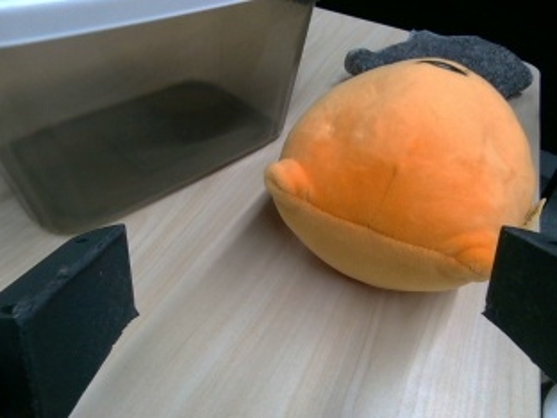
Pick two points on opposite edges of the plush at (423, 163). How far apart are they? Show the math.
True size ≈ 12.3 cm
Opposite edges: (335, 266), (492, 83)
Size in pixels = √((492 - 335)² + (266 - 83)²) = 241 px
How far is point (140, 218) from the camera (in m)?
0.242
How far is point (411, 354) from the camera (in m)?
0.193
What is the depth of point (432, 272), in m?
0.163
